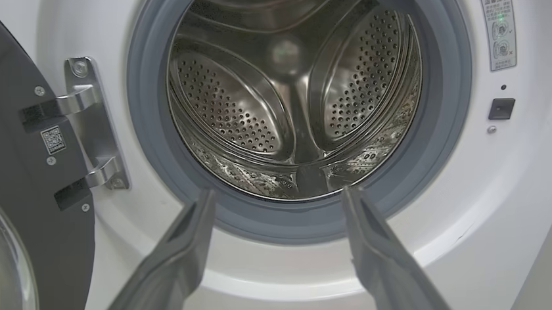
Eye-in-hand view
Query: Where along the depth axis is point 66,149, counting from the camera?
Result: 29.0 centimeters
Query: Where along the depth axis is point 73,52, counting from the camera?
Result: 31.0 centimeters
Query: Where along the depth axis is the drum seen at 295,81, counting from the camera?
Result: 70.4 centimeters
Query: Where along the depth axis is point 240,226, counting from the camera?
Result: 39.5 centimeters
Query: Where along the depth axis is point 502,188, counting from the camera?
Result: 35.2 centimeters
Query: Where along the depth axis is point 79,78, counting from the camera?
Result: 31.6 centimeters
